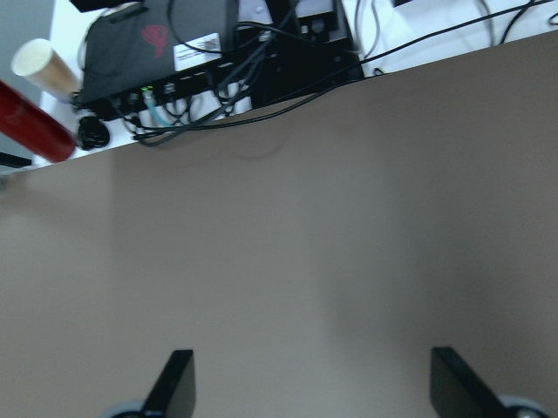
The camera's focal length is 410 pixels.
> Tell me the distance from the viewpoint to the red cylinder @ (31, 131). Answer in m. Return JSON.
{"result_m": 0.623}
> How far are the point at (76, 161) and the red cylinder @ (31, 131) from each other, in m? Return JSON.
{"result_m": 0.142}
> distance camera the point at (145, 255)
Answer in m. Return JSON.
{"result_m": 0.462}
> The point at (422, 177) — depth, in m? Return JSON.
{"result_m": 0.446}
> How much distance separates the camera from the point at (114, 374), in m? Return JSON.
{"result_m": 0.411}
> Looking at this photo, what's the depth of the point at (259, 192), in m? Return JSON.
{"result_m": 0.474}
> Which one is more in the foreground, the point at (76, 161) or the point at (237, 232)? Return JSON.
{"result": "point at (237, 232)"}
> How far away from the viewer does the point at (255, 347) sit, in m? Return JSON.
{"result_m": 0.398}
